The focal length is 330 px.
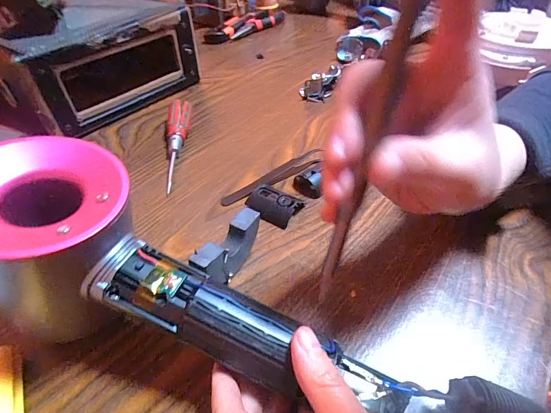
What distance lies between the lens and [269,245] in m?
0.261

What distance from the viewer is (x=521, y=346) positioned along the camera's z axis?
19.9 centimetres

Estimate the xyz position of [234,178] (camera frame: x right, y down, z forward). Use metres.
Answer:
(-0.040, -0.027, 0.320)

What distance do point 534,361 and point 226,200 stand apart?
0.788 ft

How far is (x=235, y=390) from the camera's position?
0.151 meters

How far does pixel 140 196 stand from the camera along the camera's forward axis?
303mm

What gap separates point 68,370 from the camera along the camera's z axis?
0.195 meters

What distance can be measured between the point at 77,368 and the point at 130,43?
1.075ft

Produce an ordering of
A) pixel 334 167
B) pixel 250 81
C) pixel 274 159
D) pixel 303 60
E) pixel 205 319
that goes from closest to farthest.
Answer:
pixel 334 167 → pixel 205 319 → pixel 274 159 → pixel 250 81 → pixel 303 60

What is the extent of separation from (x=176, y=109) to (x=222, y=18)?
0.357m

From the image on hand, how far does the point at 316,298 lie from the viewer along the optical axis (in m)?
0.228

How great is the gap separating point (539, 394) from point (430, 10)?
1.938ft

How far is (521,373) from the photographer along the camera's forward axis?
189 mm

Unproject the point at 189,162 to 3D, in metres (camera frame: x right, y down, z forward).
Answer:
(-0.088, -0.045, 0.339)

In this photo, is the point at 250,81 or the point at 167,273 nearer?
the point at 167,273

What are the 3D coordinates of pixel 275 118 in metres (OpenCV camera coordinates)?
(0.000, -0.106, 0.401)

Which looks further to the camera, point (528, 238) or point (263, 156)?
point (263, 156)

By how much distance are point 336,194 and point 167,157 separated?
0.860 ft

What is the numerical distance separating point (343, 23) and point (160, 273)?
0.638 m

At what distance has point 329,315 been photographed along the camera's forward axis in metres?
0.218

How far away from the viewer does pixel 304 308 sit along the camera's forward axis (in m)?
0.222

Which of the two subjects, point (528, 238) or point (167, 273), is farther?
point (528, 238)

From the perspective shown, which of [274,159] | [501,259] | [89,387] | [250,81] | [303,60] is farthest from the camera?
[303,60]
